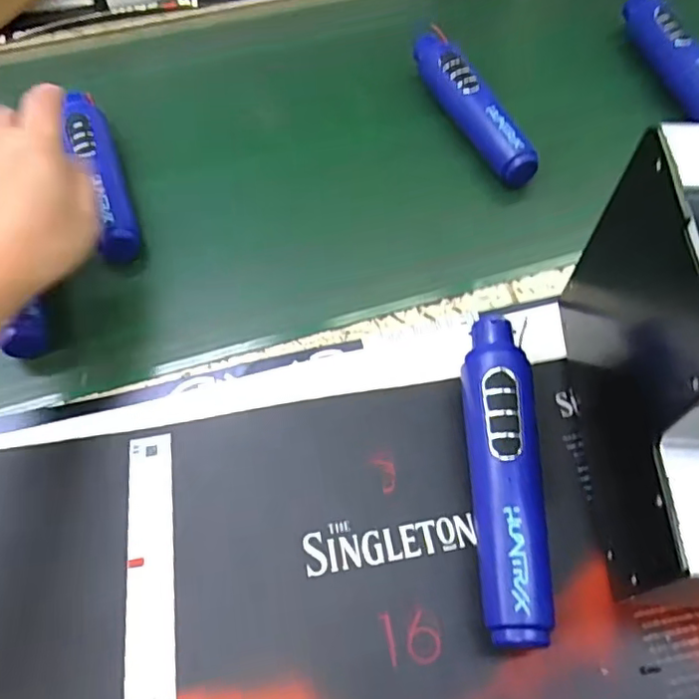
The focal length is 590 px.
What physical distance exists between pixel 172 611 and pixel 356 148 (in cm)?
37.5

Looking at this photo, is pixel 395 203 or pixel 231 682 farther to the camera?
pixel 395 203

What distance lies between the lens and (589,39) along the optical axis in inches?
26.94

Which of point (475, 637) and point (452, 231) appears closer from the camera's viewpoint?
point (475, 637)

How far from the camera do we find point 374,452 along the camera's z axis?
33.9 centimetres

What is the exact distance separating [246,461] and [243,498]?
0.02m

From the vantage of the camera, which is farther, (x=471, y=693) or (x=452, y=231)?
(x=452, y=231)

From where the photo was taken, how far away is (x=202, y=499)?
328 mm

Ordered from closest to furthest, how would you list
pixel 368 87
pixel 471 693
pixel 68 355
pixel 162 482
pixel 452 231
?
pixel 471 693
pixel 162 482
pixel 68 355
pixel 452 231
pixel 368 87

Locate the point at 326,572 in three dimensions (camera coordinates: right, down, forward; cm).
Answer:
(-1.2, 11.6, 30.6)

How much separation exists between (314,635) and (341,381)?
0.14 m

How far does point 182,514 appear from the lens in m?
0.32

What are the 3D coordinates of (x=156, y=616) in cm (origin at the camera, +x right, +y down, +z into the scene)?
(-9.7, 13.4, 29.5)

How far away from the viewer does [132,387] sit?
0.37 m

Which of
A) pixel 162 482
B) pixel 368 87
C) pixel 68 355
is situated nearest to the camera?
pixel 162 482

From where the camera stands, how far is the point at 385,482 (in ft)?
1.08

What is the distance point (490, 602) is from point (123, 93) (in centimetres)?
50.1

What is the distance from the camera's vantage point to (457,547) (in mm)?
312

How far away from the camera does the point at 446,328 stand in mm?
386

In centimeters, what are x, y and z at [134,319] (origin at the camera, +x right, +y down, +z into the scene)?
(-15.9, -2.3, 43.7)

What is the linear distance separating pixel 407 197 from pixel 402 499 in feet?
0.85

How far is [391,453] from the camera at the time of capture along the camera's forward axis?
33.9 centimetres

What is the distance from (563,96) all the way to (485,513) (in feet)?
1.85
